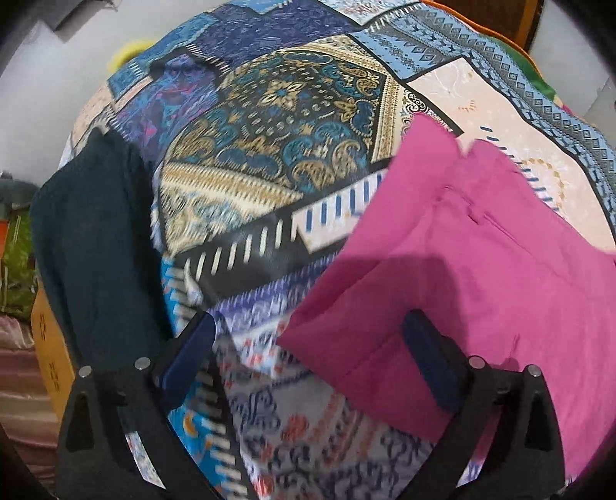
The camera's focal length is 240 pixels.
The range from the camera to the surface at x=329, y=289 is 11.8 centimeters.
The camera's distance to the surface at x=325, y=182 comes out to 14.8 centimeters.
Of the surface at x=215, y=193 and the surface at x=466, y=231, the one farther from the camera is the surface at x=215, y=193.
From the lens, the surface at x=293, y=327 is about 11.4 centimeters away.
